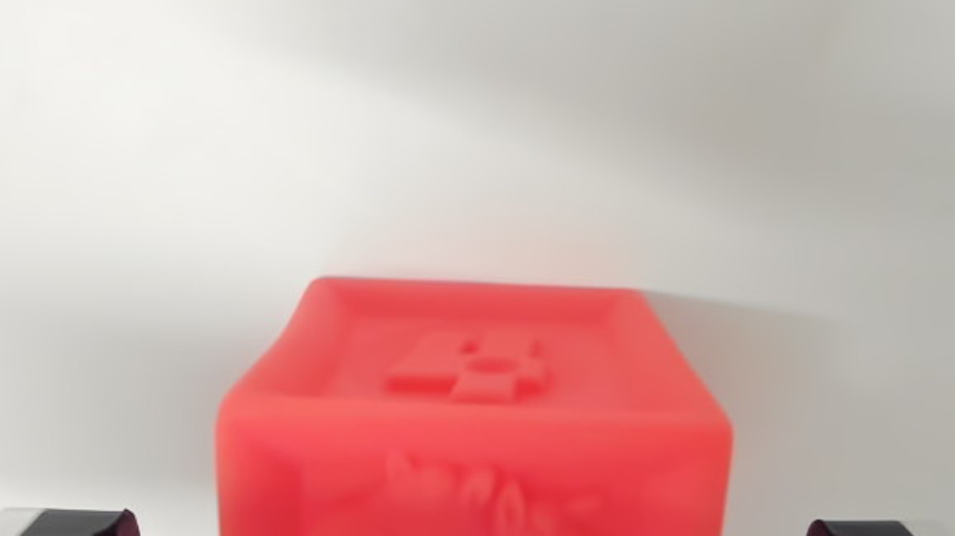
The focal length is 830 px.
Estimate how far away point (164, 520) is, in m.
0.148
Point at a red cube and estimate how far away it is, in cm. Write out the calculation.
Location: (472, 475)
Endpoints: (220, 494), (724, 494)
Span in the image = 724 - 220 = 504 px
Actual span ≈ 5.5 cm
Depth = focal length · actual span / span in the image = 830 · 5.5 / 504 = 9.1 cm
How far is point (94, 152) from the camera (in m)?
0.131
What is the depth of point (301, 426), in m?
0.087
